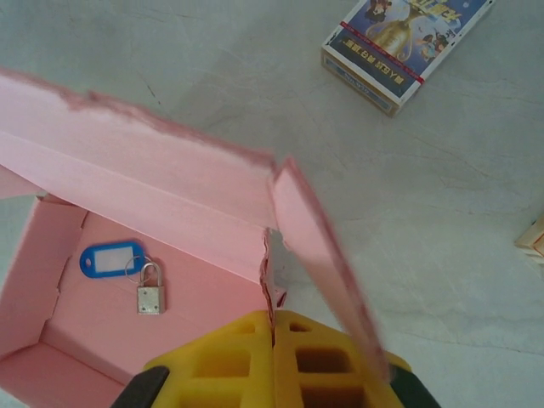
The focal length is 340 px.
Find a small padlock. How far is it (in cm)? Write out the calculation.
Position in the image: (150, 295)
Edge pixels: (149, 262), (151, 314)
Apparent span = sqrt((151 - 149)^2 + (314 - 262)^2) = 52 px
Real span: about 3.3 cm
Depth = focal length * real span / apparent span = 340 * 3.3 / 52 = 21.6 cm
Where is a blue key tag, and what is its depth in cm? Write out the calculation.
Position in the image: (120, 258)
Edge pixels: (110, 244), (114, 276)
Apparent span = sqrt((114 - 110)^2 + (276 - 244)^2) = 32 px
Real span: about 2.2 cm
Depth = focal length * real span / apparent span = 340 * 2.2 / 32 = 23.4 cm
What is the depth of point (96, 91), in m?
0.24
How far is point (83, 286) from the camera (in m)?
0.23
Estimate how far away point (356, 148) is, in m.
0.21
